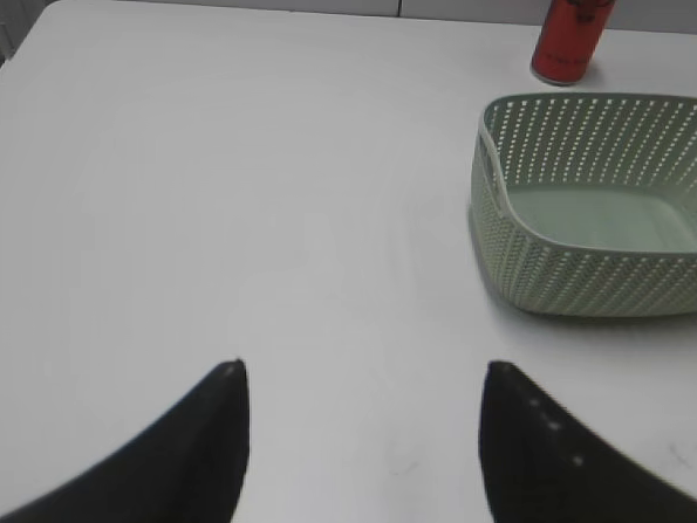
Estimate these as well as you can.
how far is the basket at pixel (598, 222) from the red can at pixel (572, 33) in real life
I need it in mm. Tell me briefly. About 209 mm, straight-line.
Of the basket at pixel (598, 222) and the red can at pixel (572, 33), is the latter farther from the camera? yes
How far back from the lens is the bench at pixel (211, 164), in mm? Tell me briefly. That's 499 mm.
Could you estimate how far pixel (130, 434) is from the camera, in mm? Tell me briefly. Roughly 343 mm from the viewpoint.
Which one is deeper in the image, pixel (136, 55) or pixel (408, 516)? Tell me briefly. The farther one is pixel (136, 55).
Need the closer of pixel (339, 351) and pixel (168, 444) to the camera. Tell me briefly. Pixel (168, 444) is in front.
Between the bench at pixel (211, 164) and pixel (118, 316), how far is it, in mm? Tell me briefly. Just about 164 mm.
